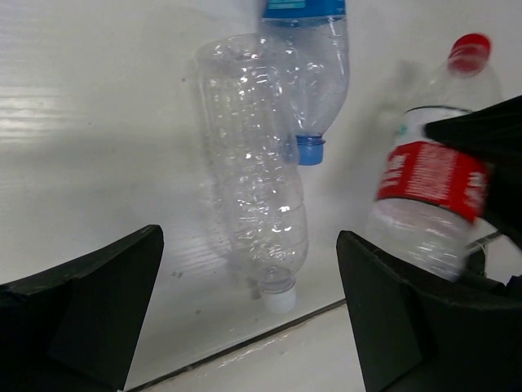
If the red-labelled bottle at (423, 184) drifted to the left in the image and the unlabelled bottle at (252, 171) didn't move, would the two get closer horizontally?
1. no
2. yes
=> 2
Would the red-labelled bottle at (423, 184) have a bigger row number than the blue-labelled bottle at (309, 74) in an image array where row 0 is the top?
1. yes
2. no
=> 1
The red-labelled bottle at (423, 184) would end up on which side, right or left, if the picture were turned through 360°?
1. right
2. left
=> 1
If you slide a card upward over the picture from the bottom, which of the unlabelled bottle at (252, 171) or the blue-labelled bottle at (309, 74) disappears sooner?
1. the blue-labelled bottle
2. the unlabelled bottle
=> 2
